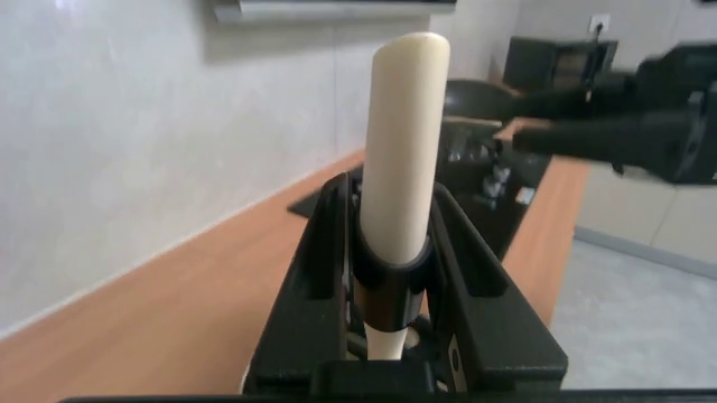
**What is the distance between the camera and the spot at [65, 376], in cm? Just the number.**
39

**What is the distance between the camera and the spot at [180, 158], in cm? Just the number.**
59

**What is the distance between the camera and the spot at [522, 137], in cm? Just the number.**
18

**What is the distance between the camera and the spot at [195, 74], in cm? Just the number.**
56

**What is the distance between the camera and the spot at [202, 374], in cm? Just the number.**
40

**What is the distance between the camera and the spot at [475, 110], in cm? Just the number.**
101

